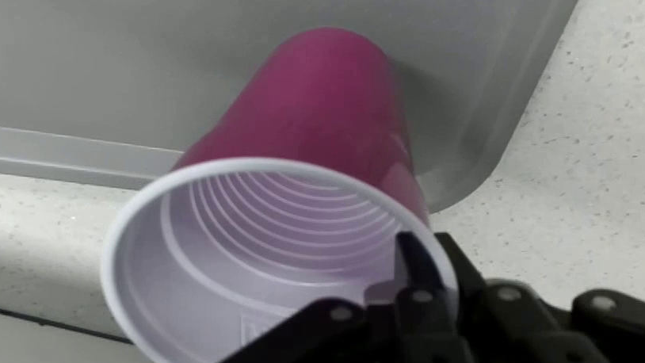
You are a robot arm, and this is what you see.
[request] How far does the spot at (625, 48) lie from the point of view of this shot, in centimeters? Leave out the unit.
[reply] 30.4
[request] How far is the spot at (80, 160) from where the picture was taken, in centimeters? Leave out the unit.
[reply] 32.1
[request] What depth would a depth sensor at the camera report for the spot at (430, 46), in centimeters? Leave out the unit.
[reply] 29.6
[request] In terms of distance to the camera, which is greater: the spot at (332, 21) or the spot at (342, 353)?
[reply] spot at (332, 21)
[request] How far apart, point to point, are the spot at (456, 129) and the spot at (80, 160), in centimeters? Leave out the unit.
[reply] 21.0
[request] Give me the depth of the spot at (521, 94). [centimeters] Leave out the unit.
[reply] 29.7
[request] Find the depth of the spot at (456, 129). [centimeters] Leave out the unit.
[reply] 32.8
